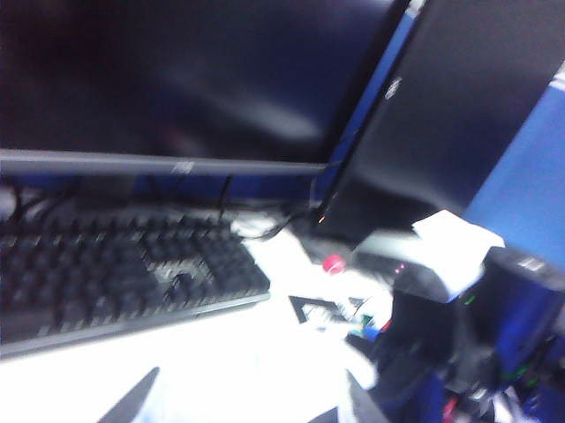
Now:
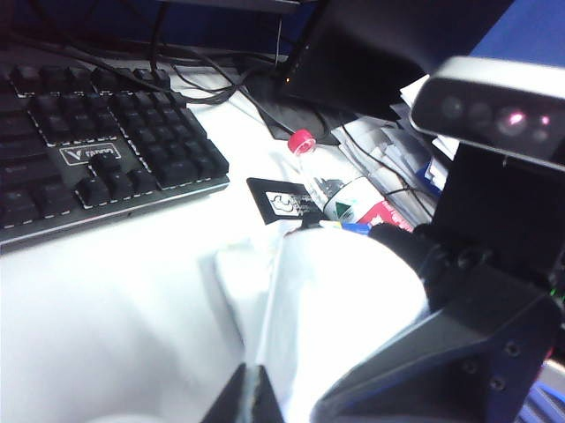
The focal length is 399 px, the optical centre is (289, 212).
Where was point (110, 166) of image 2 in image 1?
[188, 280]
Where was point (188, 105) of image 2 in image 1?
[244, 240]
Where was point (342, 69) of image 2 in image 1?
[365, 209]
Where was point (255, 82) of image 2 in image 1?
[297, 222]
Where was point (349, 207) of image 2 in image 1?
[371, 318]
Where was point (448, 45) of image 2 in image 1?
[454, 186]
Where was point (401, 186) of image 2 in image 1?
hidden
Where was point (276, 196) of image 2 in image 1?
[311, 309]
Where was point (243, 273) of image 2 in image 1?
[280, 365]
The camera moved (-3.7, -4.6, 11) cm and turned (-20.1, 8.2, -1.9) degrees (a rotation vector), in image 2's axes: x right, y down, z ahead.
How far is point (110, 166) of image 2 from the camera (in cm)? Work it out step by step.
In image 1: (188, 280)
Lens distortion: small
With the camera's turn undone = (188, 280) rotated by (20.1, -8.2, 1.9) degrees = (124, 134)
Disparity in y = 134 - 166 = -32 px
Pixels from centre = 134 - 212 = -78 px
Depth = (focal length * move down - pixels from centre * move ahead) / disparity = (399 * (-4.6) - (-78) * 11) / (-32) = (-1835.4 - (-858)) / (-32) = -977.4 / (-32) = 30.5 cm
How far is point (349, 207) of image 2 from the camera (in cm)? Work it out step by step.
In image 1: (371, 318)
Lens distortion: small
With the camera's turn undone = (371, 318) rotated by (20.1, -8.2, 1.9) degrees = (310, 176)
Disparity in x = 310 - 349 = -39 px
Pixels from centre = 310 - 289 = 21 px
Depth = (focal length * move right - pixels from centre * move ahead) / disparity = (399 * (-3.7) - 21 * 11) / (-39) = (-1476.3 - 231) / (-39) = -1707.3 / (-39) = 43.8 cm
